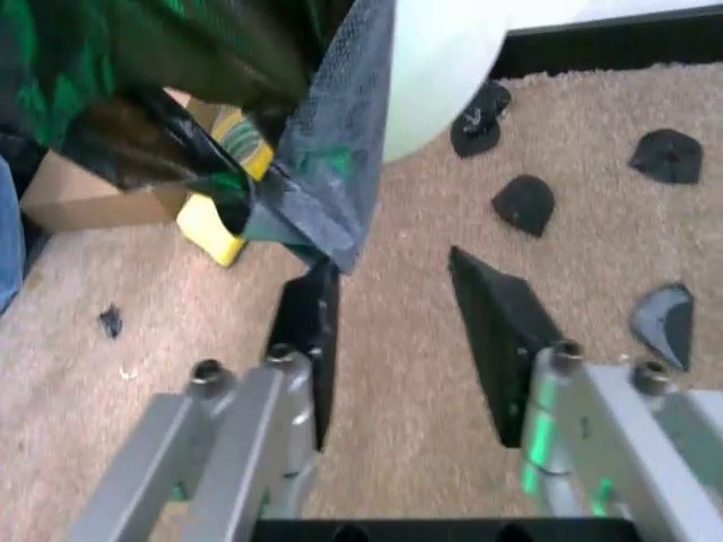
In camera coordinates, the spot at pixel (x=358, y=281) has a depth of 17.4 inches.
Straight-line distance, the spot at pixel (x=358, y=281) to the spot at pixel (x=482, y=105): 10.4 inches.
Checking the spot at pixel (x=494, y=501) against the spot at pixel (x=482, y=105), the one with less depth is the spot at pixel (x=494, y=501).
Measured from the camera, the spot at pixel (x=489, y=453) is 12.8 inches away.
The distance from the camera to the spot at pixel (x=450, y=237) is 17.1 inches.
Seen from the camera, the spot at pixel (x=348, y=368) lies at a depth of 15.7 inches.
